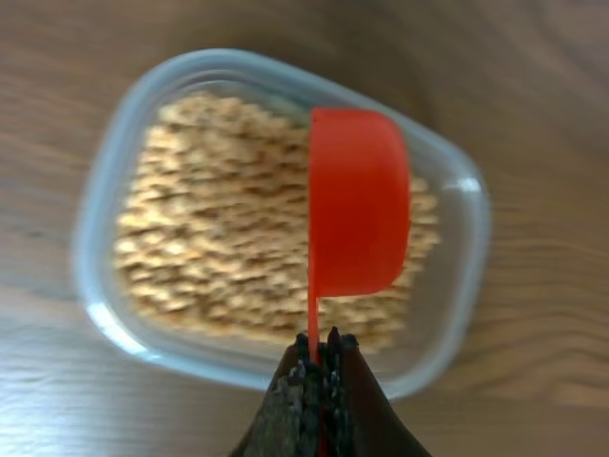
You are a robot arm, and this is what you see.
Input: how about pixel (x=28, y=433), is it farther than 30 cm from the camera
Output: no
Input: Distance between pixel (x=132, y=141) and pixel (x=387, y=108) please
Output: 15.1 cm
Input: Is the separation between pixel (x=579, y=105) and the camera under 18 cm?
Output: no
